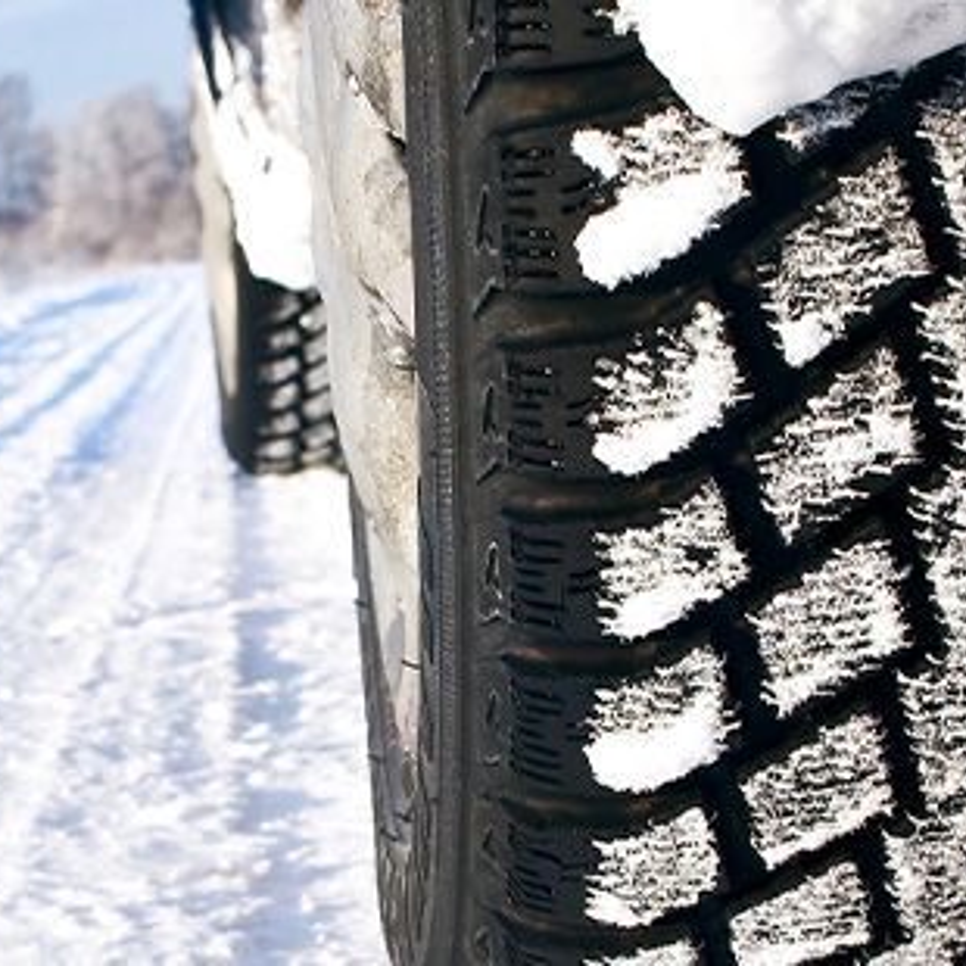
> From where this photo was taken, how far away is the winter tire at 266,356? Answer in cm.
Estimated at 353.0 cm.
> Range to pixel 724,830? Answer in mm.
1200 mm.
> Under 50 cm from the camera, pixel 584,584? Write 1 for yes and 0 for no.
0
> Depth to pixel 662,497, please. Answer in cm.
About 114.5 cm.
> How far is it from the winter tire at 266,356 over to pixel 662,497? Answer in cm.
The distance is about 239.9 cm.
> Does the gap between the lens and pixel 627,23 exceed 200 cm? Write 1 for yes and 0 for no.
0
